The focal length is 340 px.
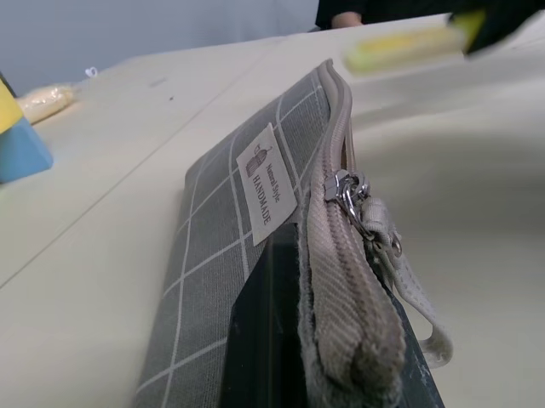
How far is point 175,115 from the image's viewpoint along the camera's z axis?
0.399 m

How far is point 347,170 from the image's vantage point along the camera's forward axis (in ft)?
0.298

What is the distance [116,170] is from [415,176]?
10.00 inches

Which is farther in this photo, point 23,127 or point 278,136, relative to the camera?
point 23,127

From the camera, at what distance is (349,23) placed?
0.986 meters

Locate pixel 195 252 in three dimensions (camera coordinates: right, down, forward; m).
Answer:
(-0.036, 0.022, 0.158)

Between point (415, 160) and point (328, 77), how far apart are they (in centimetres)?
11.6

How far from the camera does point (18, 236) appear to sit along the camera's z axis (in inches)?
9.94

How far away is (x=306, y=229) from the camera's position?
7.3cm

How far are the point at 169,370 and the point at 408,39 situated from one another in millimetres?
192

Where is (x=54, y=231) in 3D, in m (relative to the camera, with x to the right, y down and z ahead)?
(-0.161, 0.020, 0.248)

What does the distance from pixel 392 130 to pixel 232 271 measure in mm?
195

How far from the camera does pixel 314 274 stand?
6.4 cm

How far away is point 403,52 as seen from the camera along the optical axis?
0.579 ft

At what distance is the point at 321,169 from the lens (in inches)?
3.38

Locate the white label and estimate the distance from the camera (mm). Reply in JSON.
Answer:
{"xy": [265, 187], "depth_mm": 135}

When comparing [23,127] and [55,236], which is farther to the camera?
[23,127]

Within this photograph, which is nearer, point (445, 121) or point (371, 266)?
point (371, 266)
